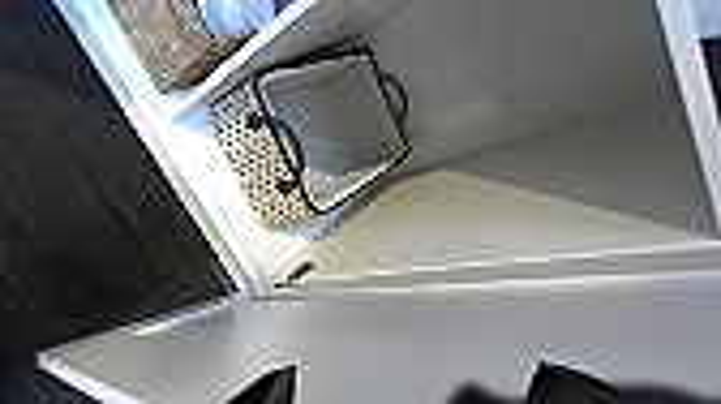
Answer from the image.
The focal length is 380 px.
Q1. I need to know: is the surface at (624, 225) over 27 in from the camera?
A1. no

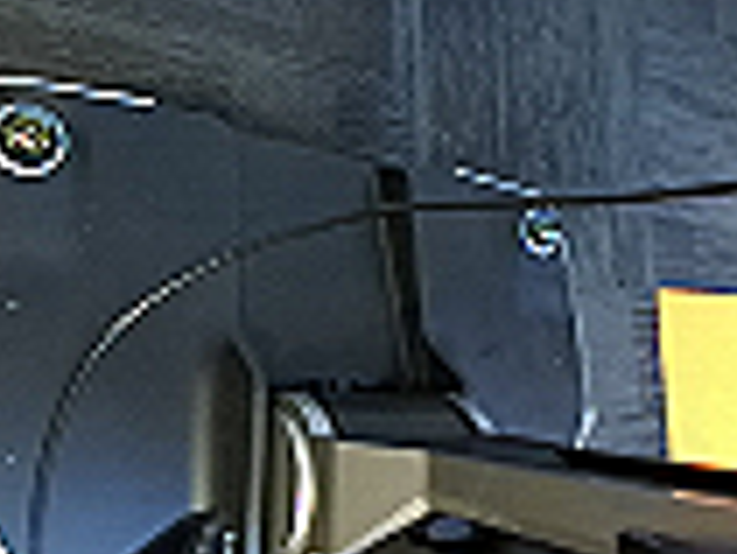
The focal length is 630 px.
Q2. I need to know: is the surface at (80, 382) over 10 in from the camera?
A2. yes

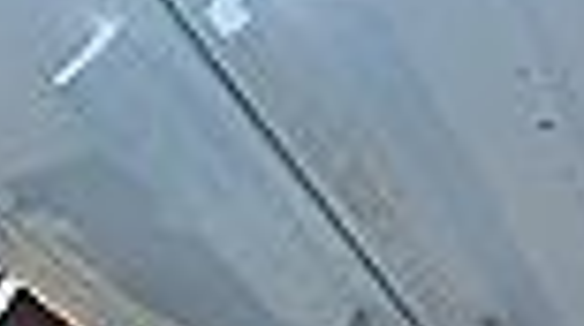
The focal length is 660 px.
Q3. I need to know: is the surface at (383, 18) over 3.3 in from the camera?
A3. yes

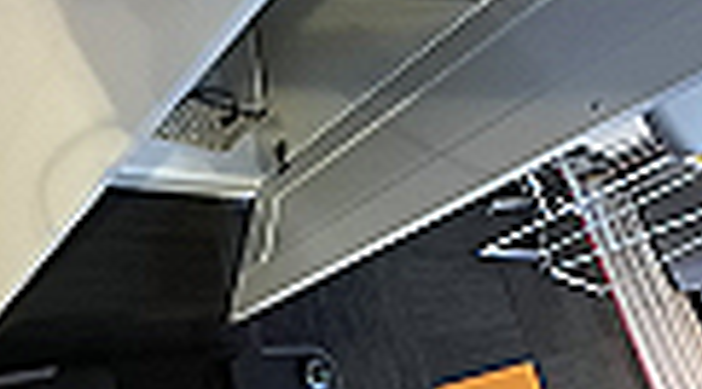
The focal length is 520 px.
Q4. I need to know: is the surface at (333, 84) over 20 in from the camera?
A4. yes

